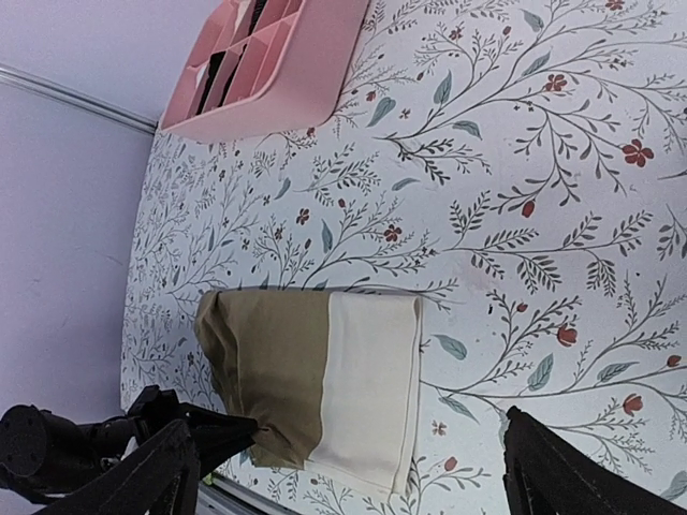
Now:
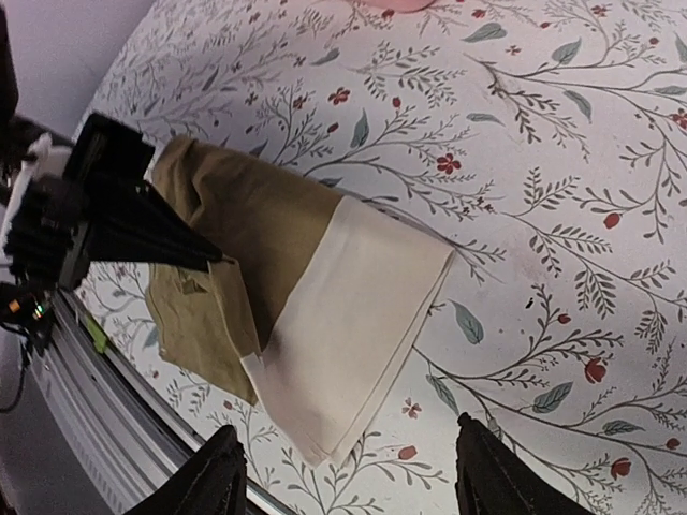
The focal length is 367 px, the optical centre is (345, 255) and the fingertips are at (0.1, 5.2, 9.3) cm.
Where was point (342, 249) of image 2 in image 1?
[344, 334]
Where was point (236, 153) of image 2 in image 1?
[250, 292]
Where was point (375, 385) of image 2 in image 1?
[405, 422]
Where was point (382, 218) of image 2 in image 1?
[362, 298]
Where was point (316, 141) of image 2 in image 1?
[300, 259]
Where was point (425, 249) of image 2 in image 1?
[399, 307]
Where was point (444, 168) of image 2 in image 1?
[391, 238]
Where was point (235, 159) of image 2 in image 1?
[250, 297]
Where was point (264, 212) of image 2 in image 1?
[283, 329]
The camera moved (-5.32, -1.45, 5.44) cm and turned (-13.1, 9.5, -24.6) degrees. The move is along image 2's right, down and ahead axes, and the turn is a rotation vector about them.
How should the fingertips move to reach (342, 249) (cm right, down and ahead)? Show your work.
Match in image 1: (344, 334)
Lens distortion: small
With the camera's turn undone = (344, 334) rotated by (13.1, -9.5, 24.6) degrees = (270, 231)
Shift in x = 270 − 342 = -72 px
Pixels from centre = 270 − 345 = -75 px
Depth = (focal length × move right − pixels from centre × move ahead) / shift = (367 × (-5.32) − (-75) × 5.44) / (-72) = (-1952.44 − (-408)) / (-72) = -1544.44 / (-72) = 21.5 cm
Right of the camera = (x − centre x) × depth / focal length = (342 − 345) × 21.5 / 367 = -0.2 cm
Down from the camera = (y − centre y) × depth / focal length = (249 − 255) × 21.5 / 367 = -0.4 cm
Offset = (right, down, depth) − fingertips = (-0.2, -0.4, 21.5) − (0.1, 5.2, 9.3) = (-0.3, -5.6, 12.2) cm
If I closed now, would that point be between the fingertips? no
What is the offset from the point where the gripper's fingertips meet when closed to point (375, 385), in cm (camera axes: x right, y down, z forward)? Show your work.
Match in image 1: (405, 422)
Lens distortion: noticeable, but triangulation still works here
With the camera's turn undone = (405, 422) rotated by (13.1, -9.5, 24.6) degrees = (291, 327)
Shift in x = 291 − 375 = -84 px
Pixels from centre = 291 − 345 = -54 px
Depth = (focal length × move right − pixels from centre × move ahead) / shift = (367 × (-5.32) − (-54) × 5.44) / (-84) = (-1952.44 − (-293.76)) / (-84) = -1658.68 / (-84) = 19.7 cm
Right of the camera ≈ 1.7 cm
Down from the camera ≈ 7.4 cm
Offset = (right, down, depth) − fingertips = (1.7, 7.4, 19.7) − (0.1, 5.2, 9.3) = (1.6, 2.2, 10.4) cm
If I closed now, would that point be between the fingertips? no
